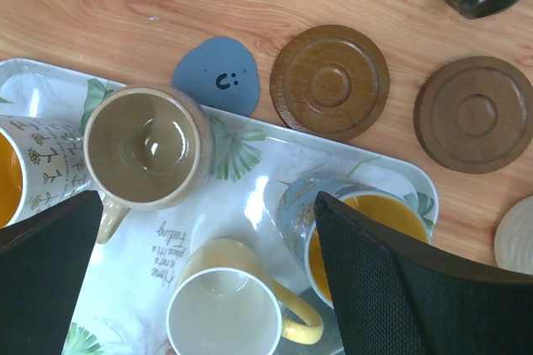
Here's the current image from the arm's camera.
Which object, the smooth dark brown coaster at (476, 101) or the grey-blue coaster at (214, 77), has the smaller real-world dimensions?
the grey-blue coaster

Vertically in the frame, which direction is the leaf-printed tray at (267, 153) from the grey-blue coaster at (214, 77): down or up?
down

i want the leaf-printed tray at (267, 153) where the smooth dark brown coaster at (476, 101) is. how far left/right, up/down and forward/back in camera terms? Measure in cm. Roughly is fine.
right 20 cm, up 5 cm, back 1 cm

Which is it in the photo: is the smooth dark brown coaster at (476, 101) to the left or to the right of the grey-blue coaster at (214, 77)?
right

